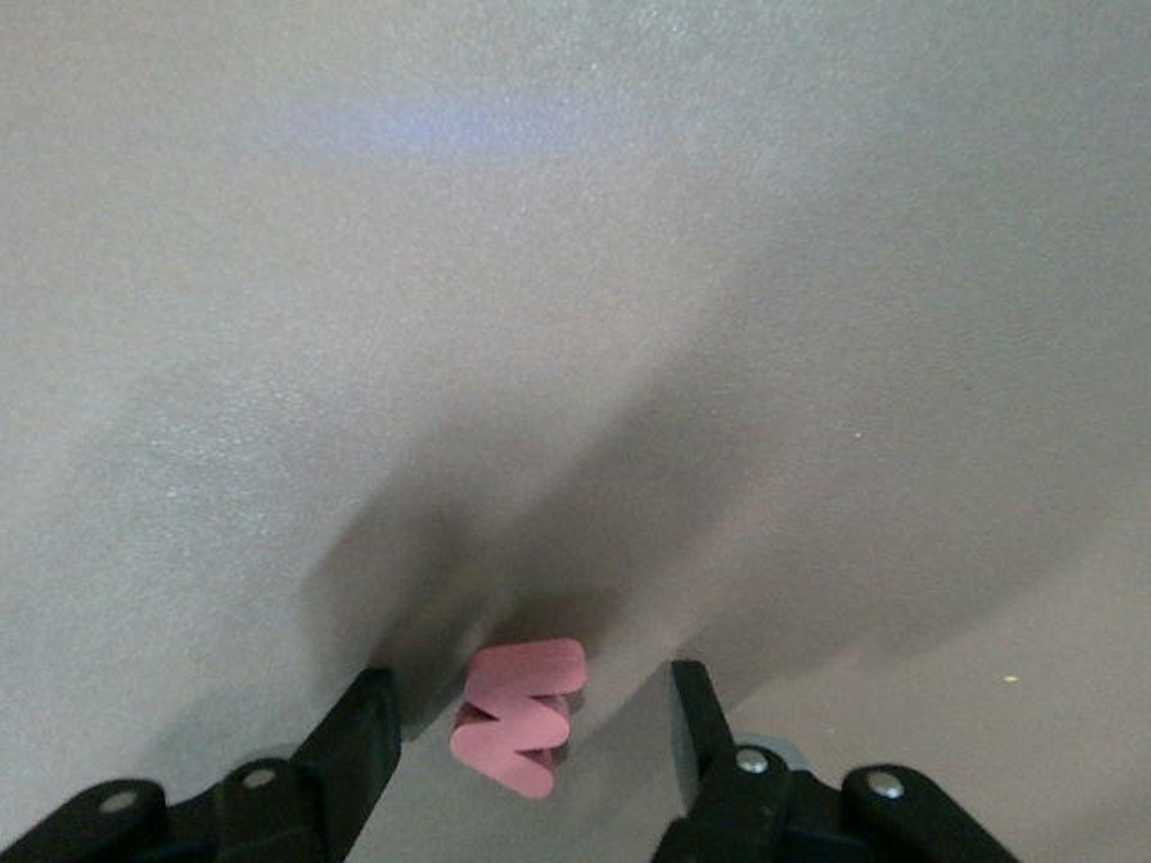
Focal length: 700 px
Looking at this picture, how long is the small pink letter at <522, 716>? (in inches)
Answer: I make the small pink letter at <522, 716> about 1.3 inches.
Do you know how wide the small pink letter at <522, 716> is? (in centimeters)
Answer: Around 2.3 centimeters across.
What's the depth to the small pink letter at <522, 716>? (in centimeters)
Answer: Maybe 14.4 centimeters.
